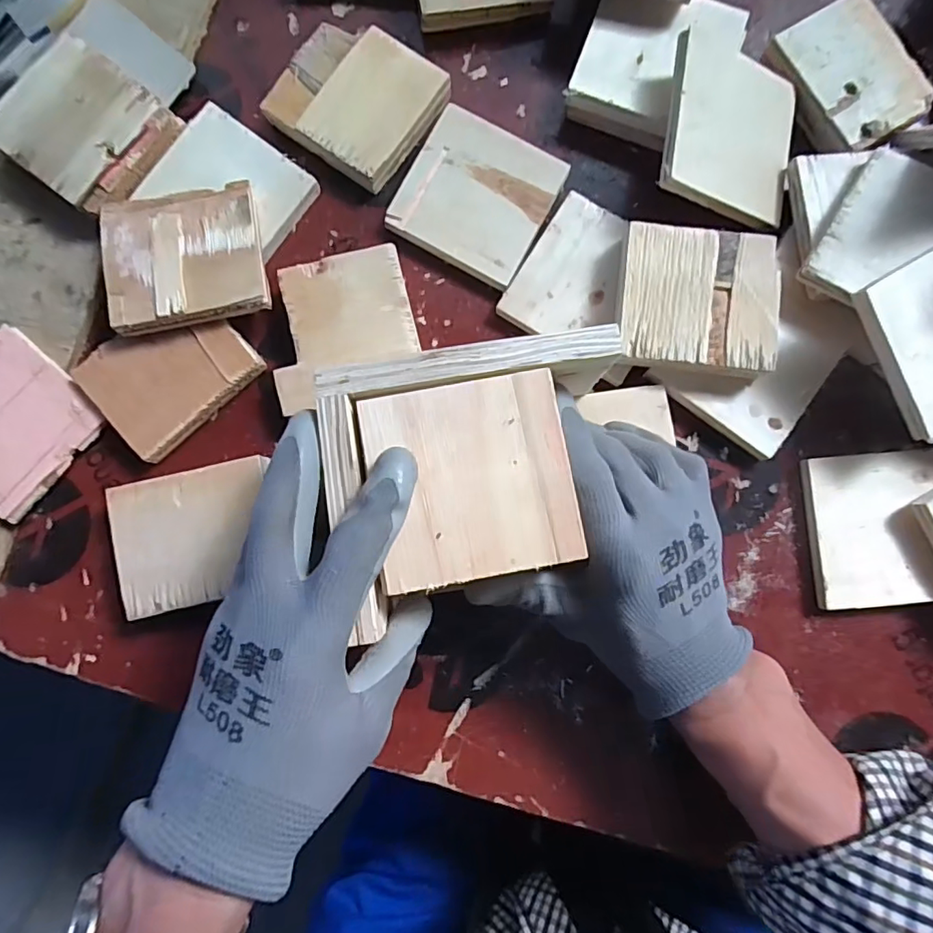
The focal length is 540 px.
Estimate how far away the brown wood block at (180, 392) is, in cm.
33.2
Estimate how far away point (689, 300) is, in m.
0.312
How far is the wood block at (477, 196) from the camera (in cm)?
34.5
